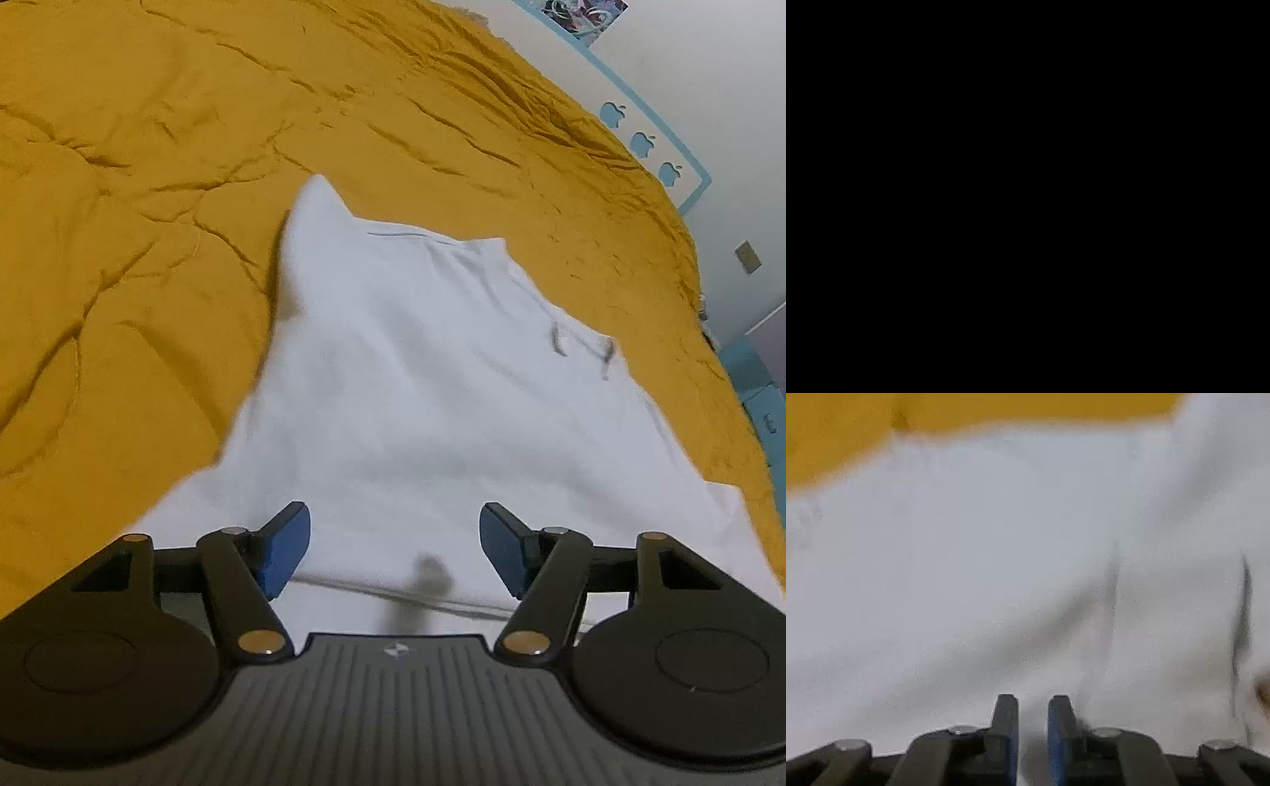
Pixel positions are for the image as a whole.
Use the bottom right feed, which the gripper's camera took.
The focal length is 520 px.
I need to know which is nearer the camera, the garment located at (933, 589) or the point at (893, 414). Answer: the garment located at (933, 589)
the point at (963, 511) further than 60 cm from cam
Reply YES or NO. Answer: NO
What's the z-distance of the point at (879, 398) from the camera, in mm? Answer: approximately 538 mm
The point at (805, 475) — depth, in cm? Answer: approximately 45.8 cm
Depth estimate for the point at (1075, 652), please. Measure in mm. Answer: approximately 184 mm
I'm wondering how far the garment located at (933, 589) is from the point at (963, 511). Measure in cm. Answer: approximately 6.1 cm
